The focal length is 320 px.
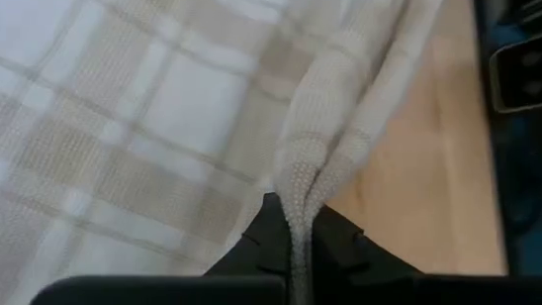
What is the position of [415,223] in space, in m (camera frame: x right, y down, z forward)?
(0.084, 0.041, 0.186)

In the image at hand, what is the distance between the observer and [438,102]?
0.208m

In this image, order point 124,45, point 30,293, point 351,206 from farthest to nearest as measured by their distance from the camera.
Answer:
point 351,206
point 124,45
point 30,293

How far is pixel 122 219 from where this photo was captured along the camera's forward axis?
4.78 inches

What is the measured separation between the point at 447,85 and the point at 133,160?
198 millimetres

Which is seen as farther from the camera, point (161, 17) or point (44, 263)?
point (161, 17)

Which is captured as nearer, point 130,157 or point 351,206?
point 130,157

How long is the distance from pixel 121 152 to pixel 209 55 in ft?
0.186

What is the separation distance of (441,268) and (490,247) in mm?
47

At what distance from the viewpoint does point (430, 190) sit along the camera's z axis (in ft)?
0.638

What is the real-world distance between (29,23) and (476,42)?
0.873 ft

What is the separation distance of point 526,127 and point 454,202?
7.1cm

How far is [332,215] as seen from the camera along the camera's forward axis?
0.087m

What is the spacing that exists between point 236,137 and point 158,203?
43mm

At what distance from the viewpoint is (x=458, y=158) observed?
0.684 ft

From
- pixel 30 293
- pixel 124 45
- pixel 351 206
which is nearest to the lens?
pixel 30 293

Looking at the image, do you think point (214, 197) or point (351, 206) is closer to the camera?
point (214, 197)

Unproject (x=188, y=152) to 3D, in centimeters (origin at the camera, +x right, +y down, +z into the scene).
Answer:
(-3.5, 0.0, 13.4)

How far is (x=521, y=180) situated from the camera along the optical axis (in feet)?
0.728

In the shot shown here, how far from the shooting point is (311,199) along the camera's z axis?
0.314ft

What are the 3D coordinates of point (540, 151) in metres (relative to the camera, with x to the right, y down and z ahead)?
(0.171, -0.001, 0.207)

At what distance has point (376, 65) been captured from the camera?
13.4 cm

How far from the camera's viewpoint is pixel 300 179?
10.0cm
